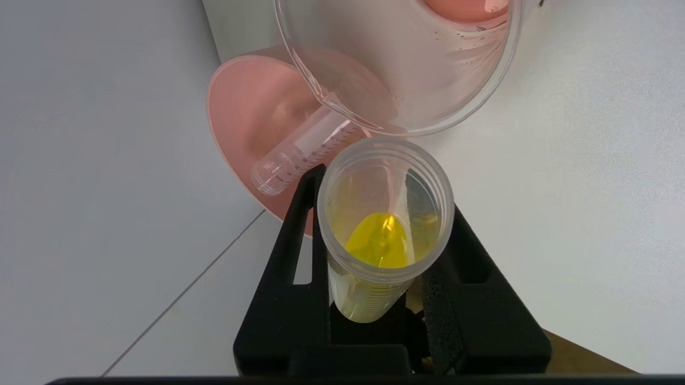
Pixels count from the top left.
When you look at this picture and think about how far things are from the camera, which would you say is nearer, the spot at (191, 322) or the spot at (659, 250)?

the spot at (659, 250)

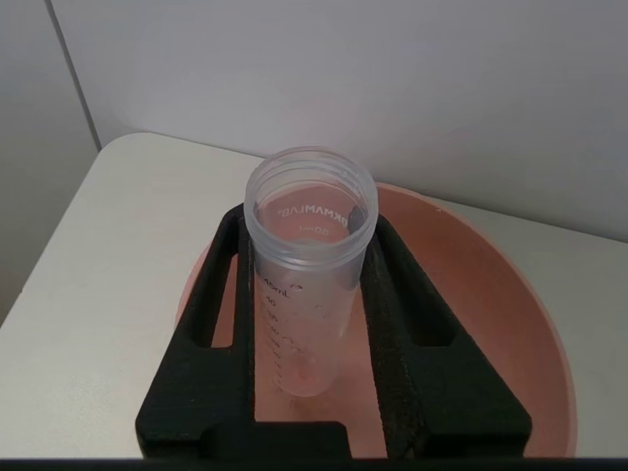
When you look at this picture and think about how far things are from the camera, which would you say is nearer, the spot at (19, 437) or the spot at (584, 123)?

the spot at (19, 437)

